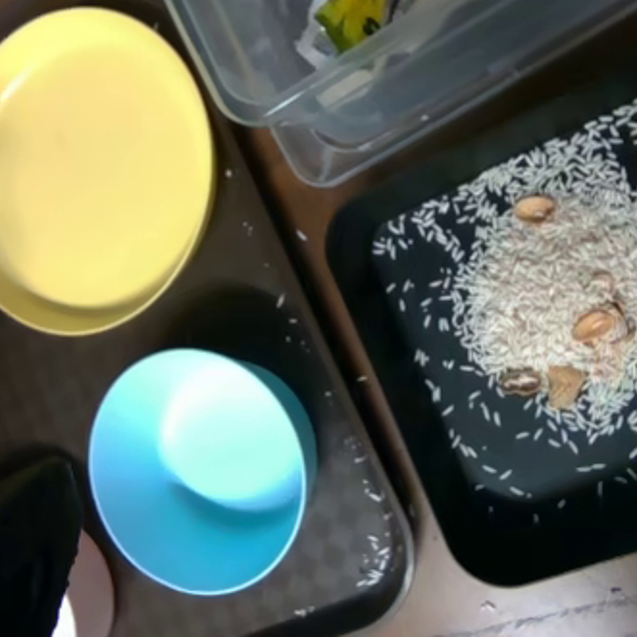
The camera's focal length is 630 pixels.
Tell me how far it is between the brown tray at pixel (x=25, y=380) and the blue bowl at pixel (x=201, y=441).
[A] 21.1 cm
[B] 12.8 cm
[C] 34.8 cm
B
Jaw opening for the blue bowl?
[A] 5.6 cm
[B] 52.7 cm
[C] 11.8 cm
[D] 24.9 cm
C
